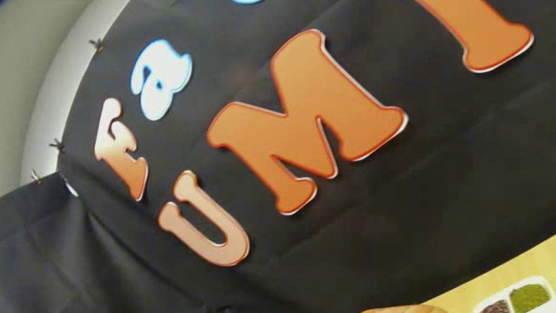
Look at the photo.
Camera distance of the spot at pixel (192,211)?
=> Looks like 81.7 centimeters.
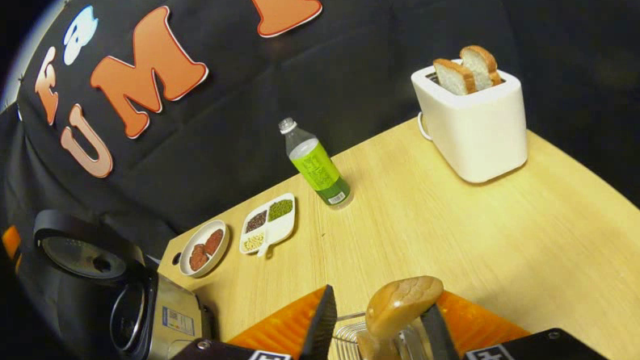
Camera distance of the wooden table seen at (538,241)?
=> Looks like 21.1 centimeters.
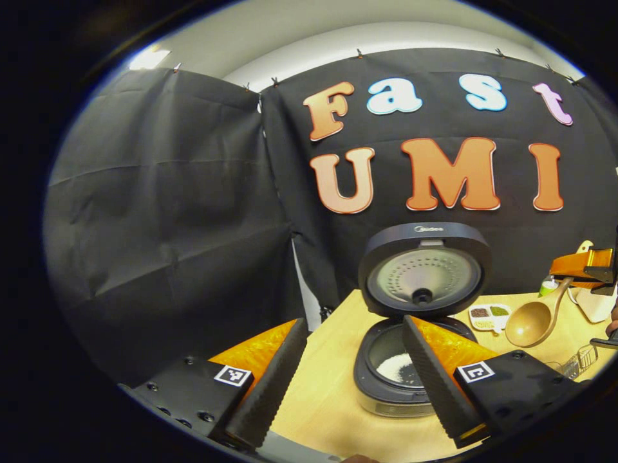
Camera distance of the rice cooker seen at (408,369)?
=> Looks like 29.8 centimeters.
